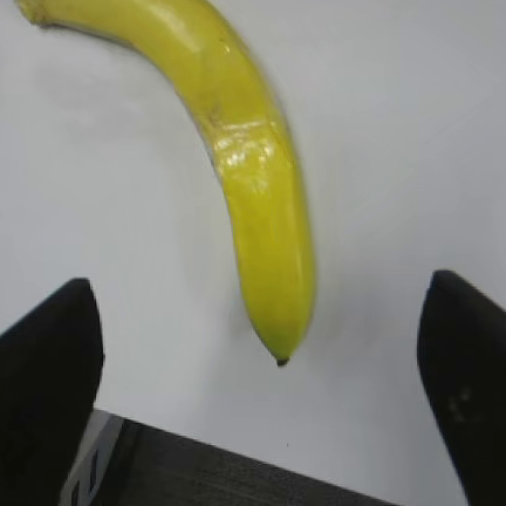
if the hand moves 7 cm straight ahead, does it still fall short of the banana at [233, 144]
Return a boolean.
True
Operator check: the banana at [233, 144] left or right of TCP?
Left.
